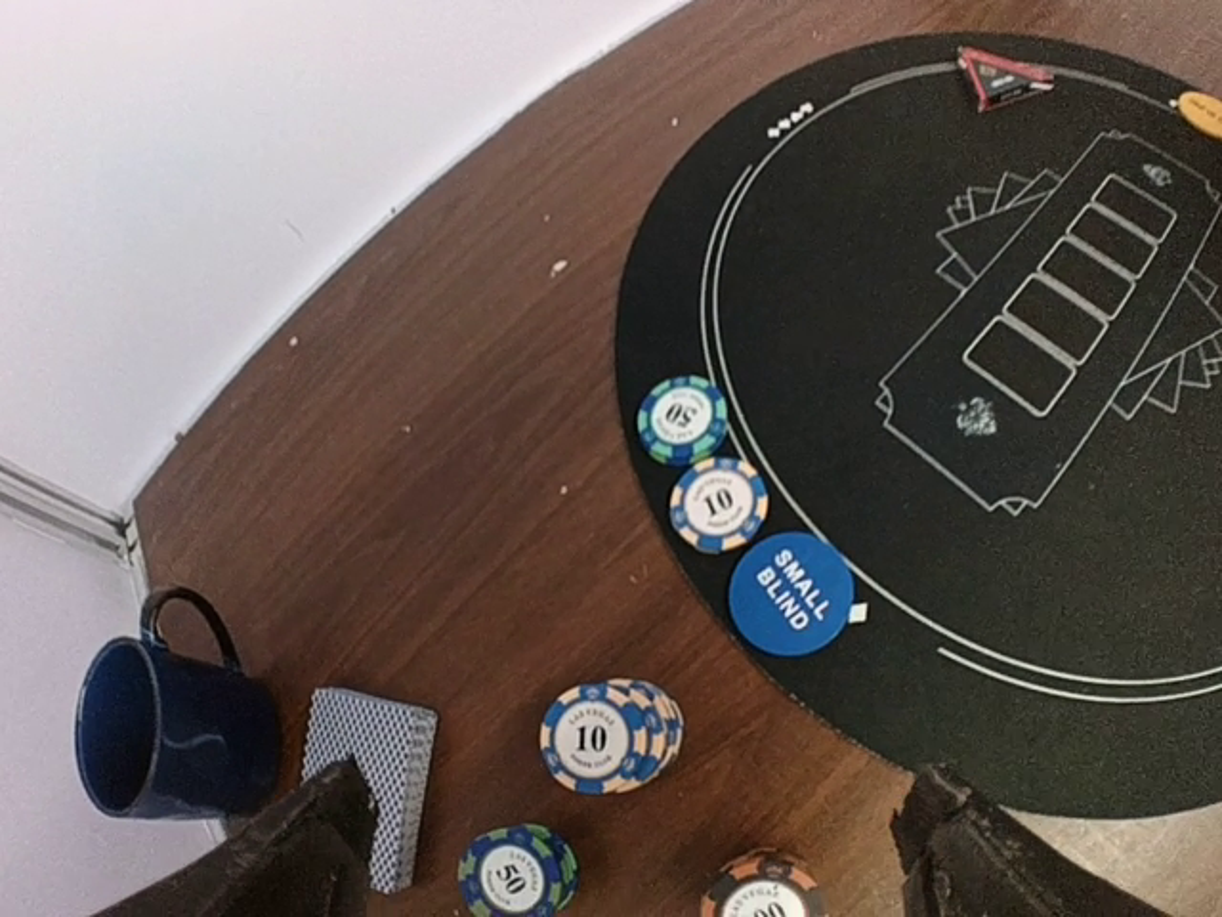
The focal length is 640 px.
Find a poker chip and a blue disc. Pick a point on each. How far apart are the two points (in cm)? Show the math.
Poker chip: at (718, 497), depth ≈ 26.1 cm
Blue disc: at (791, 583), depth ≈ 24.1 cm
Difference in the image plane ≈ 4.2 cm
Depth difference = 26.1 − 24.1 = 2.0 cm
Total distance = √(difference in the image plane² + depth difference²) = √(4.2² + 2.0²) = 4.7 cm
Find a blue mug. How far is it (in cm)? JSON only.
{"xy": [176, 734], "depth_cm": 22.3}
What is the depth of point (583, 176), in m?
0.388
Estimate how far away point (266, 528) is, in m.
0.353
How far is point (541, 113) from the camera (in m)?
0.440
